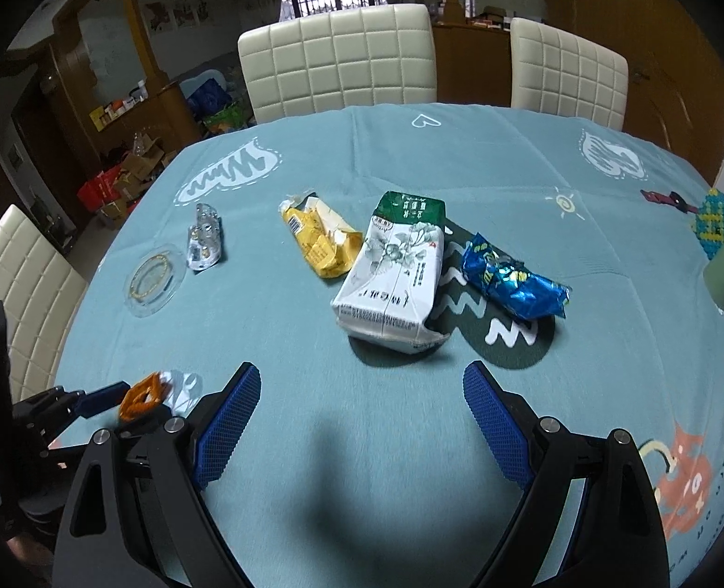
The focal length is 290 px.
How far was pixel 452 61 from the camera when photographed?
1.452ft

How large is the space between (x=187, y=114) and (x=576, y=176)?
2373mm

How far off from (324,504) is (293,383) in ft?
0.26

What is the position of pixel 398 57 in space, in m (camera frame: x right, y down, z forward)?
(0.072, -0.464, 0.418)

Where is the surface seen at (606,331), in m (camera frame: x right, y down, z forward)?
(0.186, 0.029, 0.158)

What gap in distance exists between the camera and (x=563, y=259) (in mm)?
200

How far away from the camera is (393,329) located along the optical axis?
0.492 ft

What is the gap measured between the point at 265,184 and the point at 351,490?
31.6 cm

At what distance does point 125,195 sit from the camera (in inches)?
63.76

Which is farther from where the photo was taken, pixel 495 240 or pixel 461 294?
pixel 495 240

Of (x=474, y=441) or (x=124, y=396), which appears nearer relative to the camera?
(x=474, y=441)

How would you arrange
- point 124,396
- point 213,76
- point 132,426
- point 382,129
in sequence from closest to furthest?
point 132,426, point 124,396, point 382,129, point 213,76

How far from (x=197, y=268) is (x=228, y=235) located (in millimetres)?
48

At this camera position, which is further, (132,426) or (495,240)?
(495,240)

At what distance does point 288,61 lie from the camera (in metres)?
0.43

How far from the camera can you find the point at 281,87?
0.47 metres

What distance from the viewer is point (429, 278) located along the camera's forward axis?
0.16m

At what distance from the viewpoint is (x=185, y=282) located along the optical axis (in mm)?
238

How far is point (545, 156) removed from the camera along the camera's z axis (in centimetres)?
29.1

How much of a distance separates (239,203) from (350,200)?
132 mm

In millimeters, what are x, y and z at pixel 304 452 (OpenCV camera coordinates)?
(-34, 93, 147)

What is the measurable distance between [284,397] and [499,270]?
0.16 metres

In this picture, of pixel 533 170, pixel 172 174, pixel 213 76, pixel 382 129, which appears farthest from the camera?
pixel 213 76
